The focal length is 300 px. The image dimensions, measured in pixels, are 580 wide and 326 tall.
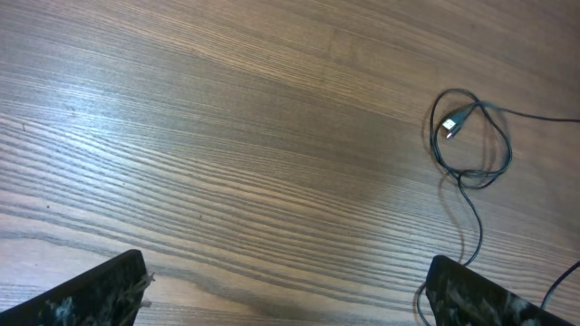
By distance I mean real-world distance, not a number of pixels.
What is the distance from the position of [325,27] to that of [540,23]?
407 mm

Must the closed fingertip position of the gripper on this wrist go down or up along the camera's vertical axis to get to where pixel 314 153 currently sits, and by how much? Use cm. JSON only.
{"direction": "up", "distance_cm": 4.6}

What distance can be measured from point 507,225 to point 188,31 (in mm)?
504

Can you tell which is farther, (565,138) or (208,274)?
(565,138)

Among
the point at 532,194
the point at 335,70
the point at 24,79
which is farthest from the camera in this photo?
the point at 532,194

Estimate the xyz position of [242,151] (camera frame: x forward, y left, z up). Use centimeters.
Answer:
(33.9, 5.5, 1.4)

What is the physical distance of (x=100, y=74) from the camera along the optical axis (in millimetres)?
311

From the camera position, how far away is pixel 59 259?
0.912 ft

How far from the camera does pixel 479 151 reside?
0.428 meters

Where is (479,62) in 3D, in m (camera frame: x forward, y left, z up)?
(0.455, -0.296, 0.158)

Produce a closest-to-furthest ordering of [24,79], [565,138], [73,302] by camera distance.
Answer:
[73,302] → [24,79] → [565,138]

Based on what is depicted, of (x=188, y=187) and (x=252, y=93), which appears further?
(x=252, y=93)

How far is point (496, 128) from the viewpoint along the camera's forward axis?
1.454ft

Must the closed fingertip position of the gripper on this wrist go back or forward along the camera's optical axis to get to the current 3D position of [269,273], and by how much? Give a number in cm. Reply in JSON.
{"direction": "forward", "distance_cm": 23.1}

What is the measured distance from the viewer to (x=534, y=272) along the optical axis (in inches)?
16.58

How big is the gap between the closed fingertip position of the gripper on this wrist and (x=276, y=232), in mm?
244

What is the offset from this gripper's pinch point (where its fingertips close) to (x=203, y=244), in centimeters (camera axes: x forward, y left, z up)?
(21.8, 9.2, -5.2)

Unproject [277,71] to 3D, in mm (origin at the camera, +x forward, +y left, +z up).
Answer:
(365, 16, 114)

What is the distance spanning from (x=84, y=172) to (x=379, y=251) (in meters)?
0.340

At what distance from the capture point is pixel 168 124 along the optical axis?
0.322m

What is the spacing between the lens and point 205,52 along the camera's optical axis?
345 millimetres

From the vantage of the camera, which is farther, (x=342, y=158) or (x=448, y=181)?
(x=448, y=181)

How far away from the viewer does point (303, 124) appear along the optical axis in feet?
1.190

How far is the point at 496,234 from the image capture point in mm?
414

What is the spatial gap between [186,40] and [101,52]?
0.090m

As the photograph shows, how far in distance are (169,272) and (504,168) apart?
475 mm

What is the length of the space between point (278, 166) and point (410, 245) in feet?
0.655
